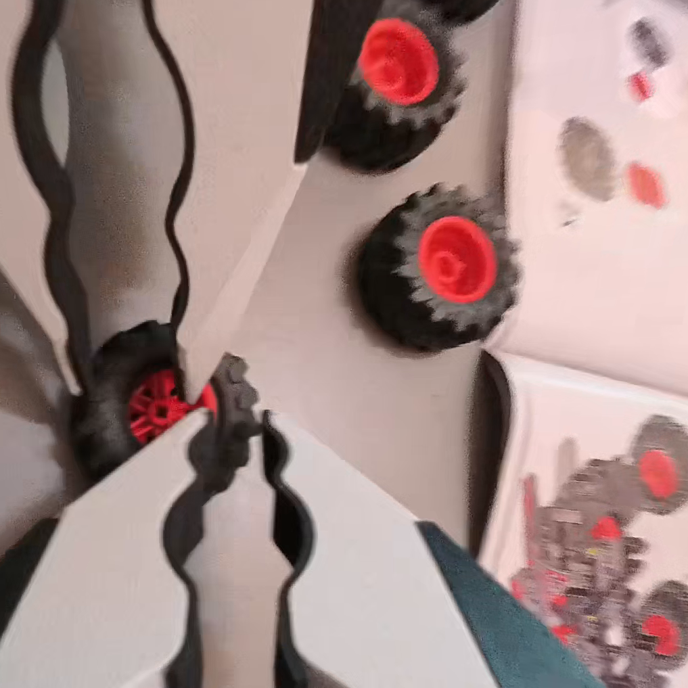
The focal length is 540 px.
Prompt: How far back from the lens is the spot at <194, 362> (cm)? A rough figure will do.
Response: around 13 cm

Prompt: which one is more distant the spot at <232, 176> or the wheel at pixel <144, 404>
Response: the wheel at pixel <144, 404>

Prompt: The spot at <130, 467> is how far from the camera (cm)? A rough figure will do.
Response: around 10 cm

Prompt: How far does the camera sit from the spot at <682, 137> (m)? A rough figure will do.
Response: around 0.32 m

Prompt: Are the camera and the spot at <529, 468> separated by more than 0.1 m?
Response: yes

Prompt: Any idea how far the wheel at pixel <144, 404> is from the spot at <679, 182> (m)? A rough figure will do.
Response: around 0.28 m

